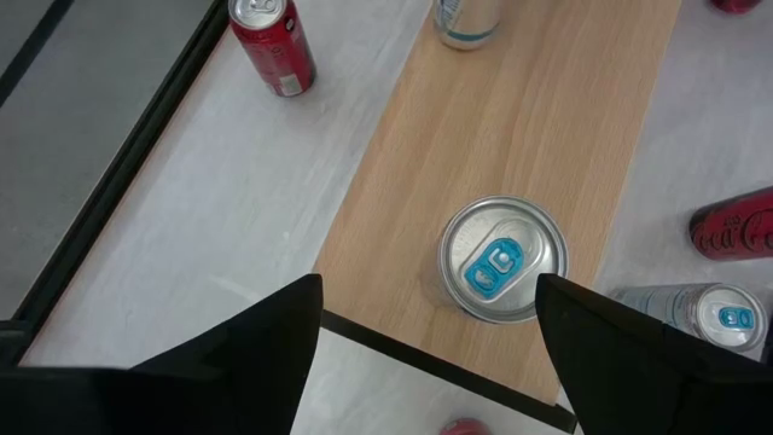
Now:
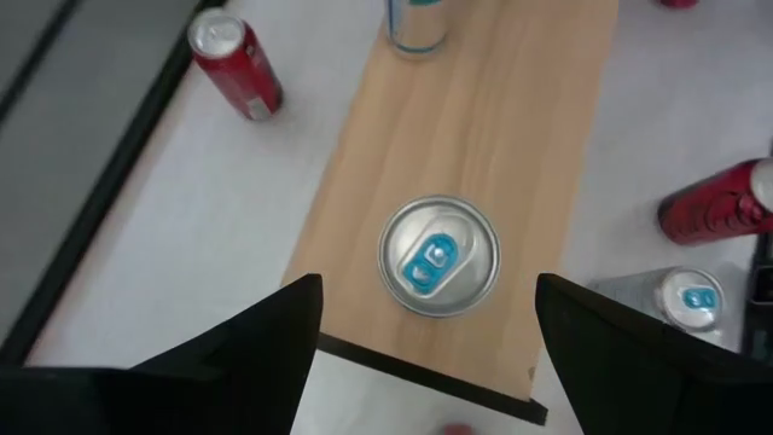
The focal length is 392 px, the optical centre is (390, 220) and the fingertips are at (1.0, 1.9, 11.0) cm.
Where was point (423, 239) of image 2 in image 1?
[488, 242]
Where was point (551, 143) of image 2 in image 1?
[598, 147]
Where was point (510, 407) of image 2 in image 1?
[531, 409]
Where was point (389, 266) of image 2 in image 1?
[451, 266]
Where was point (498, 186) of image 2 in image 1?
[540, 187]
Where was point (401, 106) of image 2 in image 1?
[445, 97]
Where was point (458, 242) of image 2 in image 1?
[524, 248]
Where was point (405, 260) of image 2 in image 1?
[468, 262]
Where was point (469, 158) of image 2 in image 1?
[512, 157]
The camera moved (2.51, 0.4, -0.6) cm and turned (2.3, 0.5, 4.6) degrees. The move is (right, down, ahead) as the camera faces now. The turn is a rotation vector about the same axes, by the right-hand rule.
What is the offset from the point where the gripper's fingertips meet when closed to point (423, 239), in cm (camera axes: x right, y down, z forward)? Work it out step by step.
Match in image 1: (488, 242)
Lens distortion: small
With the camera's turn undone = (488, 242) rotated by (-2.3, -0.5, -4.6) degrees = (487, 250)
Disparity in x = 487 − 423 = 64 px
Pixels from centre = 487 − 390 = 97 px
Depth = (focal length × move right − pixels from centre × move ahead) ÷ disparity = (392 × 2.51 − 97 × (-0.6)) ÷ 64 = (983.92 − (-58.2)) ÷ 64 = 1042.12 ÷ 64 = 16.3 cm
Right of the camera = (x − centre x) × depth ÷ focal length = (423 − 390) × 16.3 ÷ 392 = 1.4 cm
Down from the camera = (y − centre y) × depth ÷ focal length = (239 − 220) × 16.3 ÷ 392 = 0.8 cm
Offset = (right, down, depth) − fingertips = (1.4, 0.8, 16.3) − (1.0, 1.9, 11.0) = (0.4, -1.1, 5.3) cm
Would closing now pinch that exact spot? no
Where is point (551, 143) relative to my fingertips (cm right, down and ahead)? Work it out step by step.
Match in image 1: (598, 147)
Lens distortion: small
With the camera's turn undone = (598, 147) rotated by (-2.3, -0.5, -4.6) degrees = (586, 147)
Disparity in x = 586 − 551 = 35 px
Pixels from centre = 586 − 390 = 196 px
Depth = (focal length × move right − pixels from centre × move ahead) ÷ disparity = (392 × 2.51 − 196 × (-0.6)) ÷ 35 = (983.92 − (-117.6)) ÷ 35 = 1101.52 ÷ 35 = 31.5 cm
Right of the camera ≈ 13.0 cm
Down from the camera ≈ -6.3 cm
Offset = (right, down, depth) − fingertips = (13.0, -6.3, 31.5) − (1.0, 1.9, 11.0) = (12.0, -8.2, 20.5) cm
Would closing now pinch that exact spot? no
